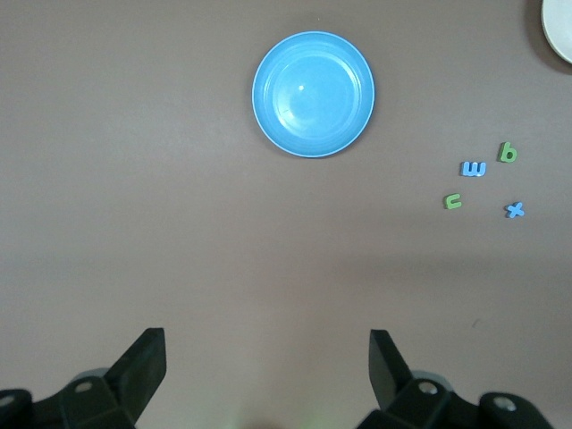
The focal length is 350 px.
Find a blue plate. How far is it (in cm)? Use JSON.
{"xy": [313, 88], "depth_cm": 58.2}
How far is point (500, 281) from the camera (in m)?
0.615
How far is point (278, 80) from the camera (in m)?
0.579
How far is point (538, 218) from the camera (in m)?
0.597
